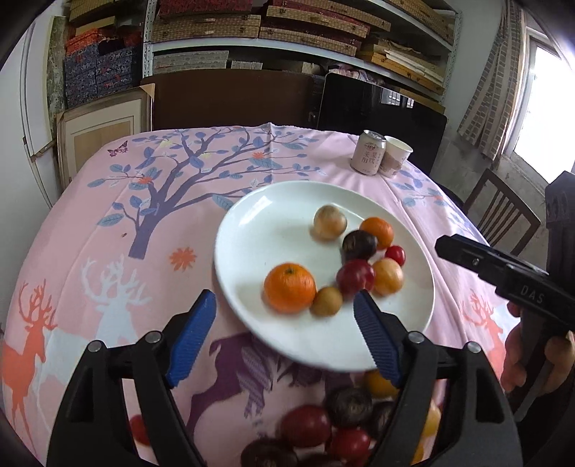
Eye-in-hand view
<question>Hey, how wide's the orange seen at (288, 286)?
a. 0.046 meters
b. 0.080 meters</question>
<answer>a.</answer>
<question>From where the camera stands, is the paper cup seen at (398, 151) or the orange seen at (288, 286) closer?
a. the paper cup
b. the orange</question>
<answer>b.</answer>
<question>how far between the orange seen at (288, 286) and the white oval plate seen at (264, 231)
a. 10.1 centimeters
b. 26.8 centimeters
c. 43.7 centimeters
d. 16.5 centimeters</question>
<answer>a.</answer>
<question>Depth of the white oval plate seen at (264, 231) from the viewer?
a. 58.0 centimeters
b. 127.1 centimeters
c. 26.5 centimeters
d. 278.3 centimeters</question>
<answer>c.</answer>
